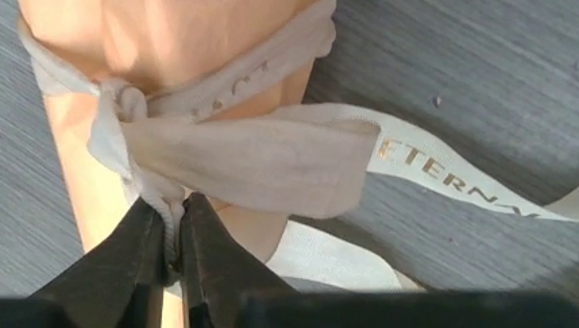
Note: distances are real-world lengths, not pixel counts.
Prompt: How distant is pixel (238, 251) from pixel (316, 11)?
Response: Just about 10.6 centimeters.

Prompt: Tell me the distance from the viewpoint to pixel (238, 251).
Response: I'd say 10.2 centimeters.

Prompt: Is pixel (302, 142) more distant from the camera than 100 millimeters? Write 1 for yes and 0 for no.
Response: 1

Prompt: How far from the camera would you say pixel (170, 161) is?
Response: 14.0 centimeters, roughly.

